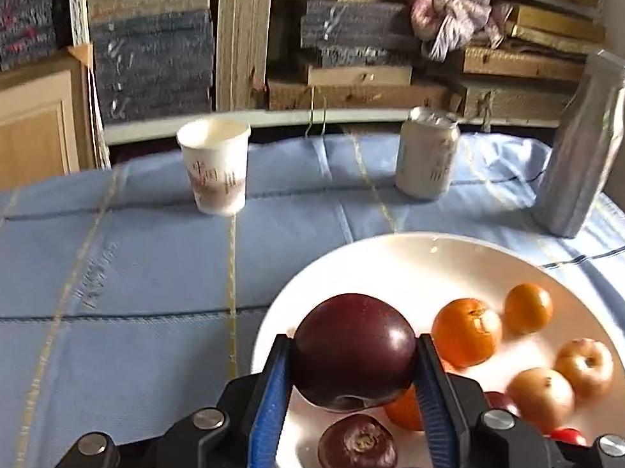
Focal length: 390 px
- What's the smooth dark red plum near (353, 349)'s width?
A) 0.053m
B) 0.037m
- B) 0.037m
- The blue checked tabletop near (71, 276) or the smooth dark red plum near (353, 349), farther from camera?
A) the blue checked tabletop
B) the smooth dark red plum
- A) the blue checked tabletop
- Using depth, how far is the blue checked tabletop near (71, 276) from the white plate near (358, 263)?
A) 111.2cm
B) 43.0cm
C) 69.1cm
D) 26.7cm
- D) 26.7cm
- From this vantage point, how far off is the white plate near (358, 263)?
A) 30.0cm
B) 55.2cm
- A) 30.0cm
